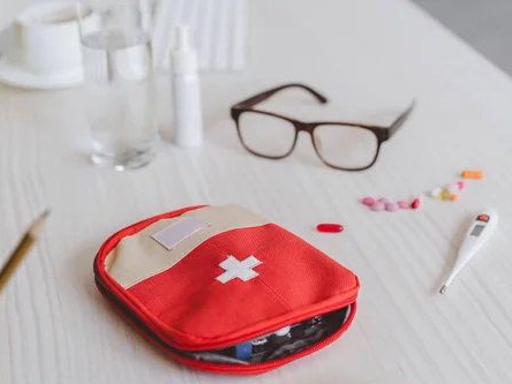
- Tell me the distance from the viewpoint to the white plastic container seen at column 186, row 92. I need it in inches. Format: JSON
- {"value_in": 38.2}
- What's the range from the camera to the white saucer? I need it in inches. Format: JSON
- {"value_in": 42.8}
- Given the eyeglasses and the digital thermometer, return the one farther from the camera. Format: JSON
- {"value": "eyeglasses"}
